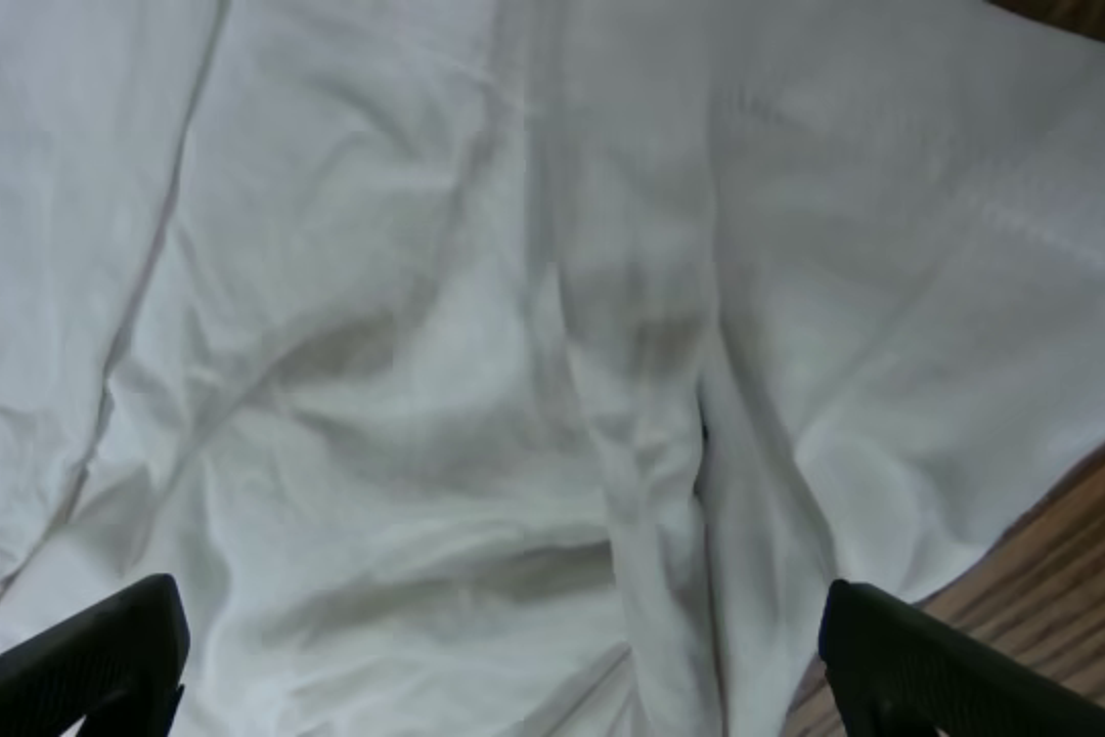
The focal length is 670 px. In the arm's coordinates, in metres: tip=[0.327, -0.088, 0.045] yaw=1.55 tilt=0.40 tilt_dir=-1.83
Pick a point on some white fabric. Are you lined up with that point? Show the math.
White fabric: at (385, 246)
Going straight down, the gripper lands at: (618, 449)
Error right in the image: about -0.056 m
Error up in the image: about 0.040 m
Image right, in the arm's axes = (cos(yaw), sin(yaw)) = (cos(1.55), sin(1.55)) = (0.021, 1.000)
Image up, in the arm's axes = (-sin(yaw), cos(yaw)) = (-1.000, 0.021)
Move = error right * image right + error up * image up = -0.056 * (0.021, 1.000) + 0.040 * (-1.000, 0.021) = (-0.041, -0.055) m
Target = tip + move = (0.327, -0.088) + (-0.041, -0.055) = (0.286, -0.143) m
Distance to move = sqrt((-0.041)^2 + (-0.055)^2) = 0.069 m
Lined up (within 0.02 m)? 0.069 >= 0.02, so no
